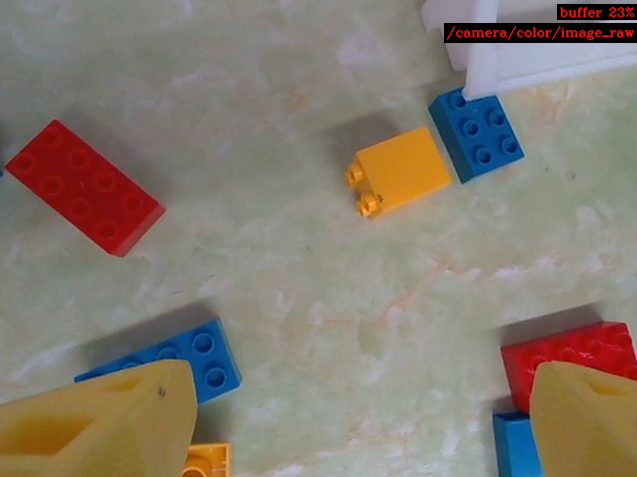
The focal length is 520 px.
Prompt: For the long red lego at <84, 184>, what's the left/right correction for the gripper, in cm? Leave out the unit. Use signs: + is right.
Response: -12.8

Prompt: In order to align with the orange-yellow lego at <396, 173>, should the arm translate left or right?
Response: right

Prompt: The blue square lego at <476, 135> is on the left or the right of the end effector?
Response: right

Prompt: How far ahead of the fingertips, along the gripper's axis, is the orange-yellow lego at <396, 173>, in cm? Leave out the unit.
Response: 15.3

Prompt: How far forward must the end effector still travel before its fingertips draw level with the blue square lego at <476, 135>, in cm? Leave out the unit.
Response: 18.1

